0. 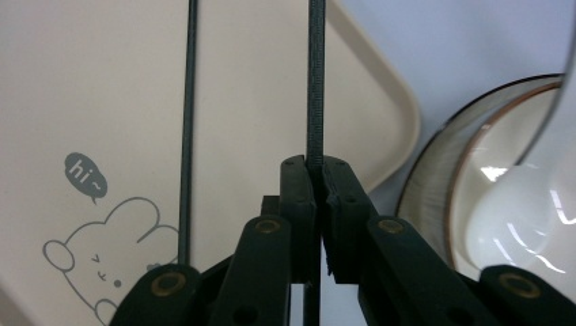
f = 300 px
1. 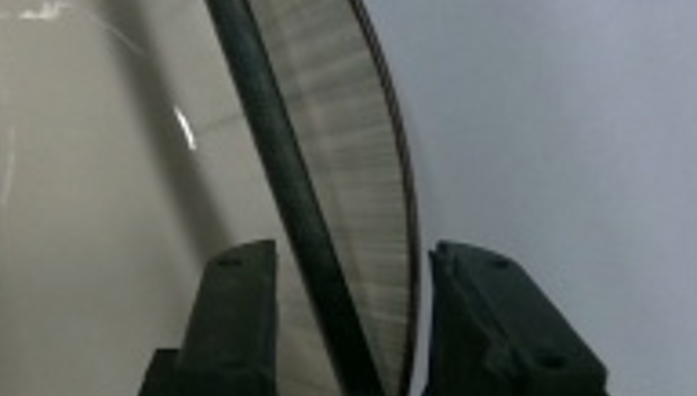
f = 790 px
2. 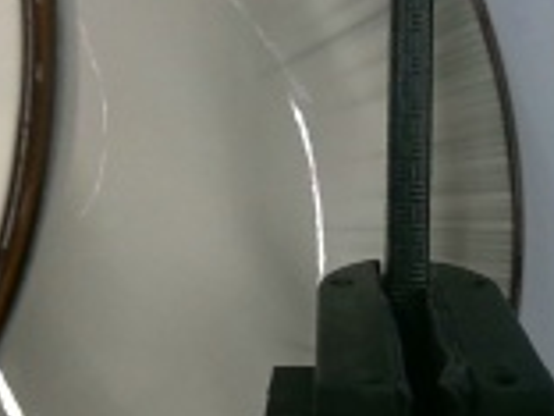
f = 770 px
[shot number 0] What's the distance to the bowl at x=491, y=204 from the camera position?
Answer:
14 cm
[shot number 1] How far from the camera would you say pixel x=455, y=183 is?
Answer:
15 cm
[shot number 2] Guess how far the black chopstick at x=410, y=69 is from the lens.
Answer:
8 cm
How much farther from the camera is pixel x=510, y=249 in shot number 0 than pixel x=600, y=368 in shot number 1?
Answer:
8 cm
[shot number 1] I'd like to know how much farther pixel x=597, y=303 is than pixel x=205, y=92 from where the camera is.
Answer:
4 cm
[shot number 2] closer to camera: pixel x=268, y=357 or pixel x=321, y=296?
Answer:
pixel x=321, y=296
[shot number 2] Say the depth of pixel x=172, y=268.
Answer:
13 cm
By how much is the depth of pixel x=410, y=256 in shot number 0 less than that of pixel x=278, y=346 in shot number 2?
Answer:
7 cm
